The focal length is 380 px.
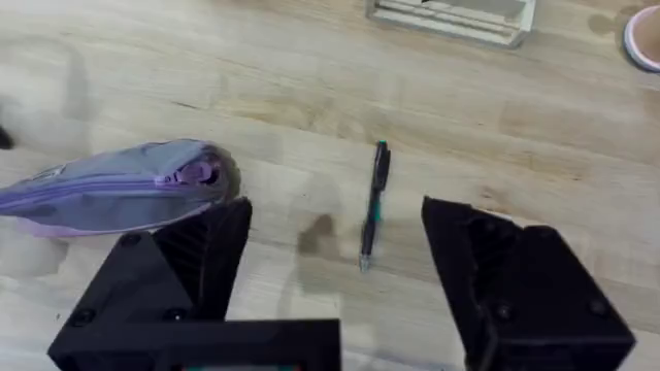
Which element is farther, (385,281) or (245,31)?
(245,31)

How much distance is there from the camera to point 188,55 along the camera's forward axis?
0.453 meters

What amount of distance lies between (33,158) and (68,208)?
0.480ft

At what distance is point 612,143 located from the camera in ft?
1.421

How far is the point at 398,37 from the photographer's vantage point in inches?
17.93

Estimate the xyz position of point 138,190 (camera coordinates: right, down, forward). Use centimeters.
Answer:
(-17.4, 0.9, 33.6)

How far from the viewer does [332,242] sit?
417 mm

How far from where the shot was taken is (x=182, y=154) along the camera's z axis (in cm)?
36.1

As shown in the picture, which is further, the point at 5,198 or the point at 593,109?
the point at 593,109

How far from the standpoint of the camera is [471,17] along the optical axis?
0.448 meters

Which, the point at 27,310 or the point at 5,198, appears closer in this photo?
the point at 5,198

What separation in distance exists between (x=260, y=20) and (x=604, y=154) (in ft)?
1.423

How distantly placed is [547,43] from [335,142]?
28.2 centimetres

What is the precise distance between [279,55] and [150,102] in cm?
16.3

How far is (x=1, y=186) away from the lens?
42.8 cm

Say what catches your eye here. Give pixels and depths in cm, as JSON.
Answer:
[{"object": "dark pen", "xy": [372, 206], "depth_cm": 41.8}, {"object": "bag", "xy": [113, 191], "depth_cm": 33.5}]

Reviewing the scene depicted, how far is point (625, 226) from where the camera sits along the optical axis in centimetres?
41.8

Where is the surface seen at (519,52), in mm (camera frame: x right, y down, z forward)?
(221, -154, 452)
